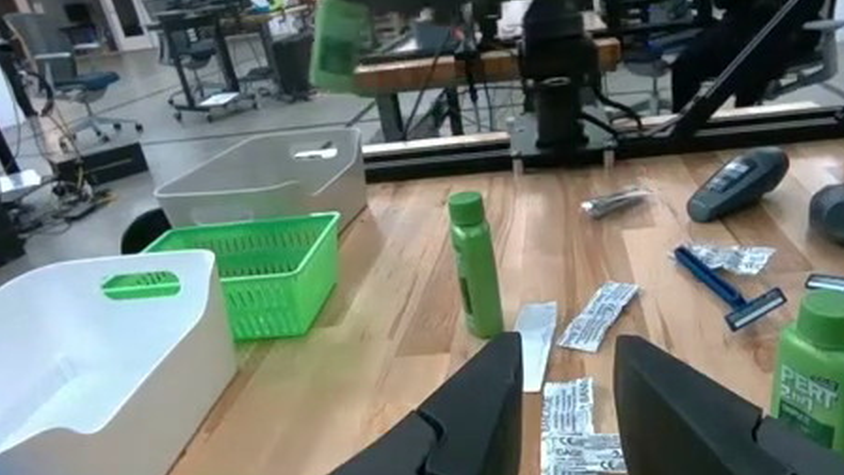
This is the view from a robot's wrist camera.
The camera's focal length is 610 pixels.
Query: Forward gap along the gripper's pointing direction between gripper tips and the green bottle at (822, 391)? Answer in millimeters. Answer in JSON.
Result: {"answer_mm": 116}
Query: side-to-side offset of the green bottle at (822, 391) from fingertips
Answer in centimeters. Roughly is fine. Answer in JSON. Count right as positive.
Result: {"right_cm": 11}
